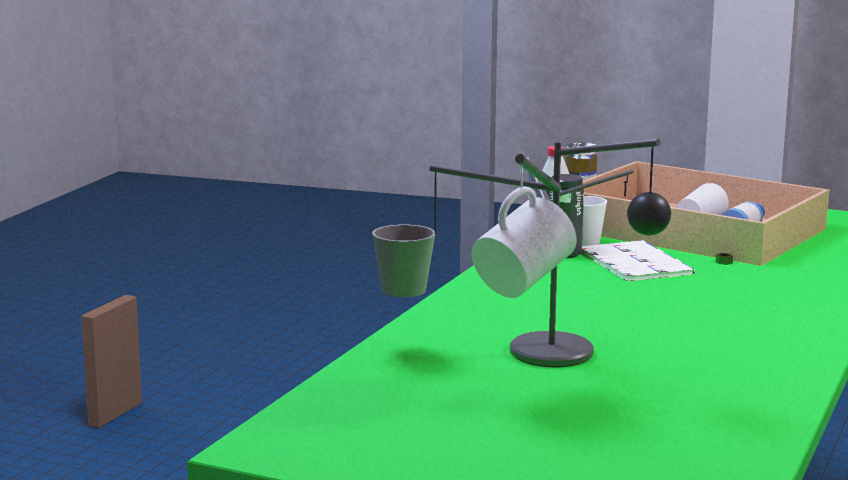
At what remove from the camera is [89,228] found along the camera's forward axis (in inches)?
203.42

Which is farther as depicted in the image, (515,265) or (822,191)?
(822,191)

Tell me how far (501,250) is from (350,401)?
0.275 meters

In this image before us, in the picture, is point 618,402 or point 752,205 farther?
point 752,205

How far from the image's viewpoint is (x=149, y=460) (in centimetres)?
324.8

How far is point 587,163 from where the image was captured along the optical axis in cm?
273.4

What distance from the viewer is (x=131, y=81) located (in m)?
5.925

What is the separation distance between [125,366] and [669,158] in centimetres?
253.5

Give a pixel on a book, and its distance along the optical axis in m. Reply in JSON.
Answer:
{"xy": [636, 261], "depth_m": 2.411}

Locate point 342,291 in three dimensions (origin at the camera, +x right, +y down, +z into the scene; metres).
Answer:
(-0.255, 0.161, 4.463)

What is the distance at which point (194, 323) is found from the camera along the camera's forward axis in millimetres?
4163

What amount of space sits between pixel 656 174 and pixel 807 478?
840 millimetres

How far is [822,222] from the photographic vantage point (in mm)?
2632

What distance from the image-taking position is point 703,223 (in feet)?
8.093

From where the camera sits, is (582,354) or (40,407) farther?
(40,407)

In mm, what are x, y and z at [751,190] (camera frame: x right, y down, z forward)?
(624, -94, 2718)

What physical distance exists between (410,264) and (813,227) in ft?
3.179

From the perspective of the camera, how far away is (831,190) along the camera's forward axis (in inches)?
203.34
